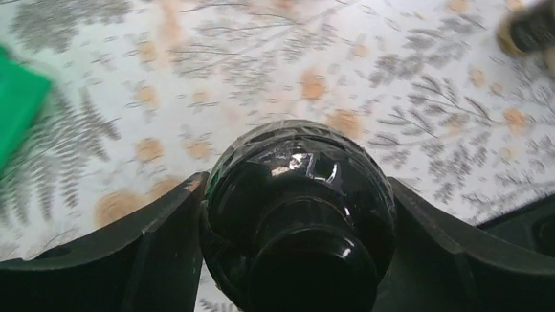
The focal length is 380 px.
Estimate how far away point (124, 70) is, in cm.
29.2
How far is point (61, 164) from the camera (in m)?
0.291
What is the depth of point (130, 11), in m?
0.291
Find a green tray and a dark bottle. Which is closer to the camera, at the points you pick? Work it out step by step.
Green tray: pixel (24, 89), depth ≈ 25.6 cm
Dark bottle: pixel (299, 230), depth ≈ 8.1 cm
Depths: 8.1 < 25.6
Closer: dark bottle
